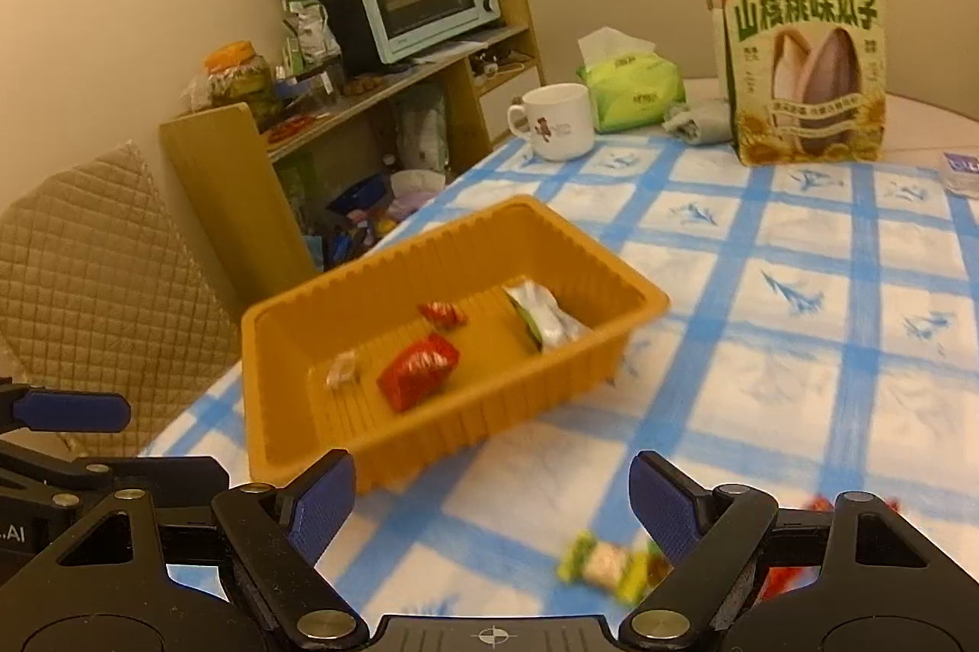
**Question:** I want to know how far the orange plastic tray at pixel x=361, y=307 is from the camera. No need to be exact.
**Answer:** roughly 47 cm

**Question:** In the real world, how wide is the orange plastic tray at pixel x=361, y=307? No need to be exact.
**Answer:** roughly 27 cm

